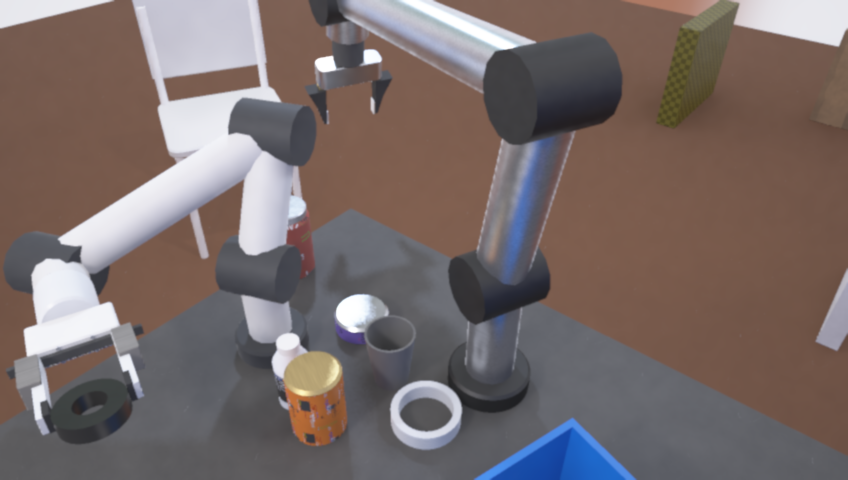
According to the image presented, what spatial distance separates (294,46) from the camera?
13.713ft

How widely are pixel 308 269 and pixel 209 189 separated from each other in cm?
30.7

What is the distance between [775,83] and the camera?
3766 millimetres

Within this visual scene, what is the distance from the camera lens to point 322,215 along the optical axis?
2637mm

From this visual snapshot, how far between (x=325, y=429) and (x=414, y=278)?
36.3 centimetres

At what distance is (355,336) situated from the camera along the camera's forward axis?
0.98 meters

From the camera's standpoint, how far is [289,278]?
2.946 feet

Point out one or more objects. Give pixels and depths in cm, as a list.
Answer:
- cup (390, 339): 93.4 cm

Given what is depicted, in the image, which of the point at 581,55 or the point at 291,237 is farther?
the point at 291,237

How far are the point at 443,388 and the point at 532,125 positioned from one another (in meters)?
0.46

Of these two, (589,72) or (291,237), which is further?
(291,237)

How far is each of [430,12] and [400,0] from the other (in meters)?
0.07

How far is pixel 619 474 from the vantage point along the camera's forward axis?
686 millimetres

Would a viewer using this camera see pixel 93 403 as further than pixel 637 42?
No

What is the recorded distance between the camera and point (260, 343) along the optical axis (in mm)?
947

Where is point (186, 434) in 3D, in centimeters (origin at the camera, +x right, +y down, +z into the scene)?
(-32.1, 26.3, 86.0)

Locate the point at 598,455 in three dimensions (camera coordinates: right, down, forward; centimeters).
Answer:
(19.4, 23.9, 70.7)

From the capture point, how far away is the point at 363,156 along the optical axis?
3032 mm
